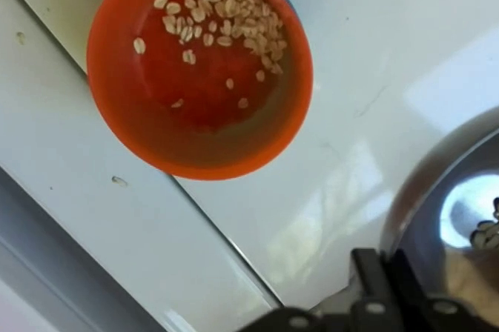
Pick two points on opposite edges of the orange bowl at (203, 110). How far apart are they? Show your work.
Physical size ≈ 11.9 cm
Edges: (87, 69), (312, 69)
Apparent size = 312 - 87 = 225 px
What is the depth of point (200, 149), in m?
0.334
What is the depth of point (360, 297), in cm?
13.9
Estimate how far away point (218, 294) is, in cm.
42.6
